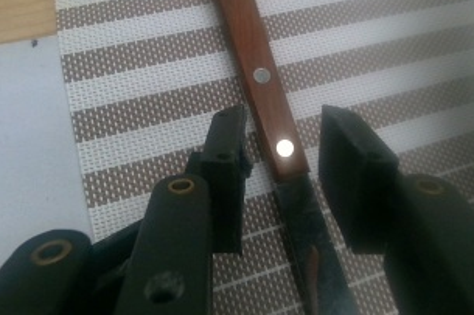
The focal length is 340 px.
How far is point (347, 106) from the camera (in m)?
0.13
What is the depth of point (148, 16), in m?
0.13
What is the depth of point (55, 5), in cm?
14.6
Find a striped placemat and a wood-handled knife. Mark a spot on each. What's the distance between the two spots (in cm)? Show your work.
Striped placemat: at (369, 3), depth ~ 14.9 cm
Wood-handled knife: at (320, 278), depth ~ 10.2 cm
Offset across the image ~ 10.6 cm
Depth offset = 14.9 - 10.2 = 4.7 cm
Straight-line distance = sqrt(offset across the image**2 + depth offset**2) = sqrt(10.6**2 + 4.7**2) = 11.6 cm
